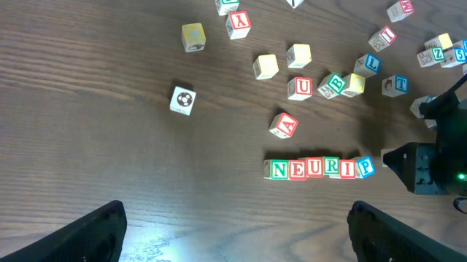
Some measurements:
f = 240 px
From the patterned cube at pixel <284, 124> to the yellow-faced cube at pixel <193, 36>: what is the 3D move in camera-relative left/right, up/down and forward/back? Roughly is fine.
140 mm to the left; 131 mm up; 15 mm back
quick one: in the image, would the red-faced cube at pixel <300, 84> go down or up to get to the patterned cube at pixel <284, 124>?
Down
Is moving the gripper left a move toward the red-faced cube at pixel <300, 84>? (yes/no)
No
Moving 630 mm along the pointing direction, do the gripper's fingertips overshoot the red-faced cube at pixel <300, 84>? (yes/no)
Yes
